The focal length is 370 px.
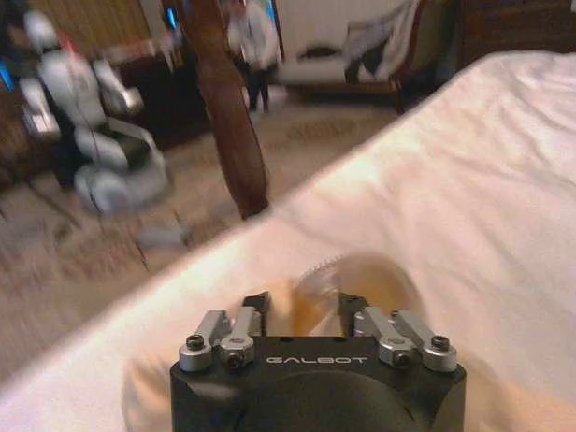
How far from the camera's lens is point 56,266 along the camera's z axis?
187.5cm

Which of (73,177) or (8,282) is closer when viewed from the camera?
(8,282)

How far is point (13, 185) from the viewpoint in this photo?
2955 mm

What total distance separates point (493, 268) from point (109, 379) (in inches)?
18.22

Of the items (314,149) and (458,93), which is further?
(314,149)

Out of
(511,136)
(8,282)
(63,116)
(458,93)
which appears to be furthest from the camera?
(63,116)

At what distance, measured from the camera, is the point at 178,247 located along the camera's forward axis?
183.7cm

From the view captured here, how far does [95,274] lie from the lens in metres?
1.750

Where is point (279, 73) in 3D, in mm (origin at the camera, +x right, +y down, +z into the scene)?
(-90, -1435, 3687)

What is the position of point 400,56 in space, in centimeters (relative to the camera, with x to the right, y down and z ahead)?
(86.2, -122.2, 280.3)

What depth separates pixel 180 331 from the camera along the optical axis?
0.434 meters

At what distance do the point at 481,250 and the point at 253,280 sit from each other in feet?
0.993

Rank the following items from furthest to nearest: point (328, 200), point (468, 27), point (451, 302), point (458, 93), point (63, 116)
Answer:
point (468, 27) > point (63, 116) > point (458, 93) > point (328, 200) > point (451, 302)

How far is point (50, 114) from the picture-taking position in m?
2.049

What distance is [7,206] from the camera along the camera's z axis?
273.5 centimetres

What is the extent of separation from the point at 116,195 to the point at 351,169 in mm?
1865

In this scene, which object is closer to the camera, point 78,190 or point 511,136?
point 511,136

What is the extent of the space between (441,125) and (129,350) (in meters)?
0.806

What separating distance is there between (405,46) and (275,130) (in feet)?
4.021

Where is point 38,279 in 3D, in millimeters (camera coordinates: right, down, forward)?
(-1241, 314, 1797)

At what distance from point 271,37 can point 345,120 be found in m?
1.079

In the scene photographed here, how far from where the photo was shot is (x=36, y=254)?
6.604 ft

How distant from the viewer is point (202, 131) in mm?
3563
